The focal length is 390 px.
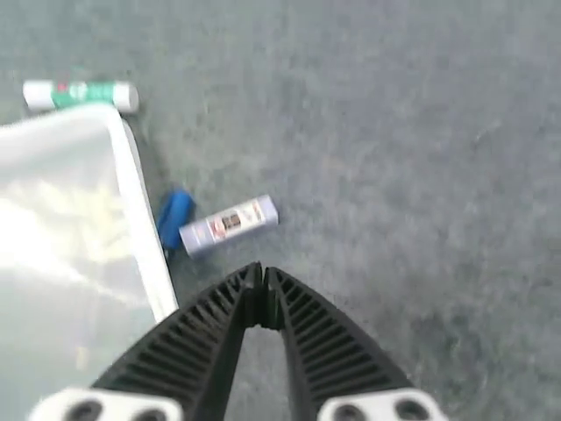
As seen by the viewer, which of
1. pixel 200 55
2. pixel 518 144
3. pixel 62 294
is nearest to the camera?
pixel 62 294

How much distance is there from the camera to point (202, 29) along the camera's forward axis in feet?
1.174

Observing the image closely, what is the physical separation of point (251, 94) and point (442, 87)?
15.1 cm

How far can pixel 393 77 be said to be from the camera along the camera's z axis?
0.320 m

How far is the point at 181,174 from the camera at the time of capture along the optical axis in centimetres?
27.7

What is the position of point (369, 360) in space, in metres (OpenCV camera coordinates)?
(0.018, 0.034, 0.089)

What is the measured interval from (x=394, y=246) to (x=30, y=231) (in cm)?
23.4

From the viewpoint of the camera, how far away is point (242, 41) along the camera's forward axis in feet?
1.145

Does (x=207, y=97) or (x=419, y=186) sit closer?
(x=419, y=186)

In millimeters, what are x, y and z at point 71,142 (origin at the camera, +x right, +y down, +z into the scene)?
(-160, -50, 291)

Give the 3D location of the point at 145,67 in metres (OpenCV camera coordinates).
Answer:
(-0.121, -0.121, 0.333)

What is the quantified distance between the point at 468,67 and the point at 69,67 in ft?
1.120

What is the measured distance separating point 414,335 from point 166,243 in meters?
0.153

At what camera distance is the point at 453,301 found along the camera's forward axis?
0.228 m

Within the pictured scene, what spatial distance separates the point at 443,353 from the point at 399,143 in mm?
145

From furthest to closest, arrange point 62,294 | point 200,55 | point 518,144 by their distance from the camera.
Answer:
1. point 200,55
2. point 518,144
3. point 62,294

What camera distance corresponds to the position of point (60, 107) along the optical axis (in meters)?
0.310

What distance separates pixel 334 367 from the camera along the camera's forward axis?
0.086 meters

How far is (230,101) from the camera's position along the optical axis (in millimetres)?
313

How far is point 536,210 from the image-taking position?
0.255 meters

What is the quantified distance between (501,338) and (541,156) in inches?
5.39

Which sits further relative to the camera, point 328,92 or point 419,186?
point 328,92

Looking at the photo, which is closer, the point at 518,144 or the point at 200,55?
the point at 518,144
